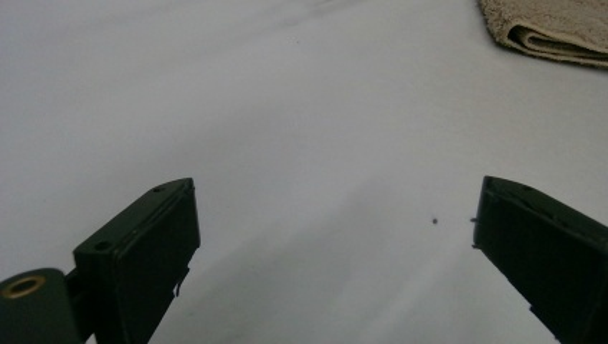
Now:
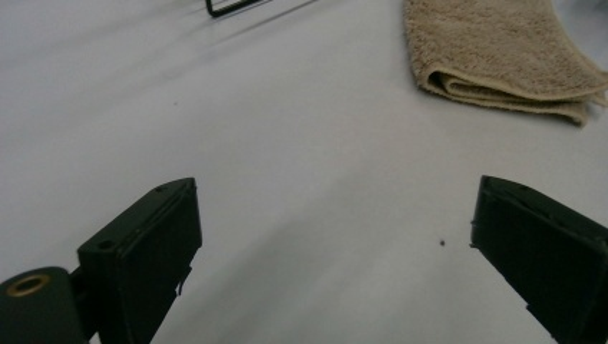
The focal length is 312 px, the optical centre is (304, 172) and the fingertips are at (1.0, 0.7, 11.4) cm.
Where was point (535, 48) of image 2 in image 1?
[601, 15]
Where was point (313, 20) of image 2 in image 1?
out of view
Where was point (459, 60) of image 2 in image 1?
[536, 19]
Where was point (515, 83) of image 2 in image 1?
[588, 38]
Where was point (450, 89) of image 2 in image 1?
[528, 43]
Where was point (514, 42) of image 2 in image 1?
[581, 10]
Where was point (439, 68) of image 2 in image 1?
[520, 23]
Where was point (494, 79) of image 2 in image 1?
[568, 34]
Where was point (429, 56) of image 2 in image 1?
[510, 13]
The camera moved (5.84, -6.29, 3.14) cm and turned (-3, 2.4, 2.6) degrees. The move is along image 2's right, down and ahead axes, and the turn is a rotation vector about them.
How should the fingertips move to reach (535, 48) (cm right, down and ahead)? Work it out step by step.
Match in image 1: (601, 15)
Lens distortion: small
With the camera's turn undone = (601, 15) rotated by (3, -2.4, -2.6) degrees = (577, -13)
Disparity in y = -13 - 48 = -61 px
Pixels from centre = -13 - 172 = -185 px
Depth = (focal length * move down - pixels from centre * move ahead) / disparity = (312 * (-6.29) - (-185) * 3.14) / (-61) = (-1962.48 - (-580.9)) / (-61) = -1381.58 / (-61) = 22.6 cm
Right of the camera ≈ 16.9 cm
Down from the camera ≈ -9.1 cm
Offset = (right, down, depth) - fingertips = (16.9, -9.1, 22.6) - (1.0, 0.7, 11.4) = (15.9, -9.8, 11.2) cm
Would closing now pinch that exact spot? no
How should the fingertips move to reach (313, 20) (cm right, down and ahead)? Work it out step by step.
Match in image 1: out of view, so can't triangulate
Depth ≈ 24.0 cm
Right of the camera = (x - centre x) * depth / focal length = (313 - 304) * 24.0 / 312 = 0.7 cm
Down from the camera = (y - centre y) * depth / focal length = (20 - 172) * 24.0 / 312 = -11.7 cm
Offset = (right, down, depth) - fingertips = (0.7, -11.7, 24.0) - (1.0, 0.7, 11.4) = (-0.3, -12.4, 12.6) cm
Would closing now pinch that exact spot? no
